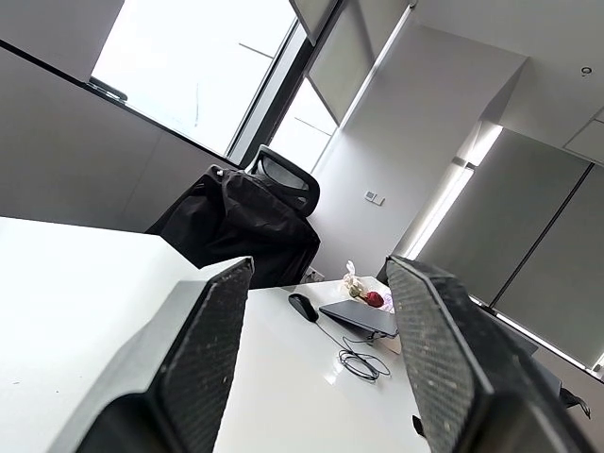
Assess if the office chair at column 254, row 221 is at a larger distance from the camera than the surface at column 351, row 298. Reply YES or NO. NO.
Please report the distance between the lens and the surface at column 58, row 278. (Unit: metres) 0.398 metres.
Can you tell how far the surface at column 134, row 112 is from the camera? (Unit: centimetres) 108.7 centimetres.
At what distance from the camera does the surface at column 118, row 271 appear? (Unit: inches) 19.2 inches.
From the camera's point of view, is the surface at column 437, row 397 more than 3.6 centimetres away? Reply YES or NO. YES.
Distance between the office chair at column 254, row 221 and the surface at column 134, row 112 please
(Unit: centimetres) 71.1 centimetres.
